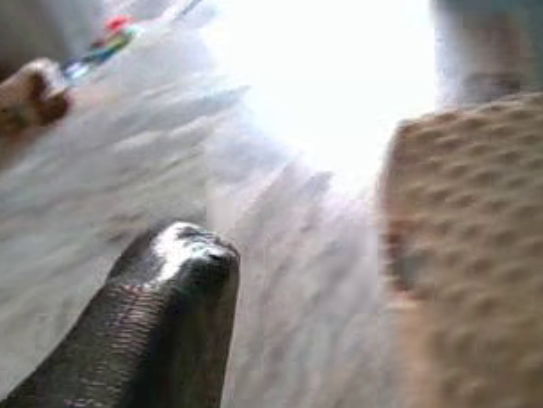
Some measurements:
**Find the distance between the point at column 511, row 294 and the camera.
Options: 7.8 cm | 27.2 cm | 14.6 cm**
27.2 cm

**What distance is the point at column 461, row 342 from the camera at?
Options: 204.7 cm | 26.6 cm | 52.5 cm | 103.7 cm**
26.6 cm

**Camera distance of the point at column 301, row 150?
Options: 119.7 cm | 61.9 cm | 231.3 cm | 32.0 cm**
119.7 cm

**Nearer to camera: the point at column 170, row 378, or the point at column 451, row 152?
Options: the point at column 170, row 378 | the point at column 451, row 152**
the point at column 170, row 378

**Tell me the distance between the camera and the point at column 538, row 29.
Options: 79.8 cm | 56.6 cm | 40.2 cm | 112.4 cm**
40.2 cm

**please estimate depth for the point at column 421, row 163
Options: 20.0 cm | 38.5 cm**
38.5 cm

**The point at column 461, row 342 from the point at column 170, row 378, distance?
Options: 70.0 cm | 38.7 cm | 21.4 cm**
21.4 cm

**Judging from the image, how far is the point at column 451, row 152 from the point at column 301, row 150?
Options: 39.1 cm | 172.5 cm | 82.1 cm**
82.1 cm

